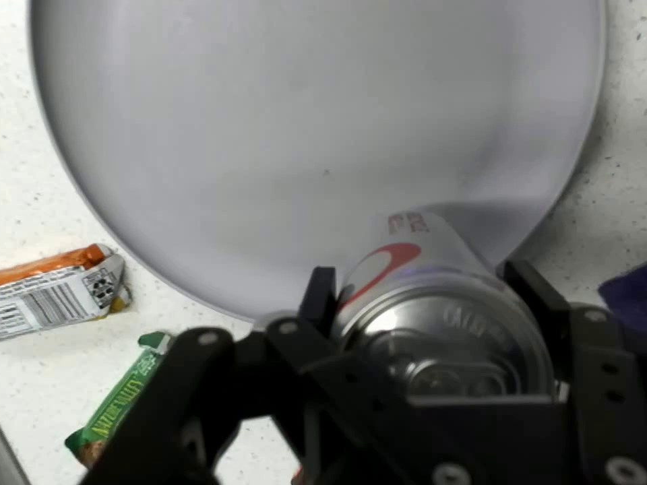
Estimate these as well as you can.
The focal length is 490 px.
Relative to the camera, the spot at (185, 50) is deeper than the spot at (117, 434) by 15.3 centimetres.
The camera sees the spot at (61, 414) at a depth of 35.5 centimetres.
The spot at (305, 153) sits 25.4 centimetres from the camera.
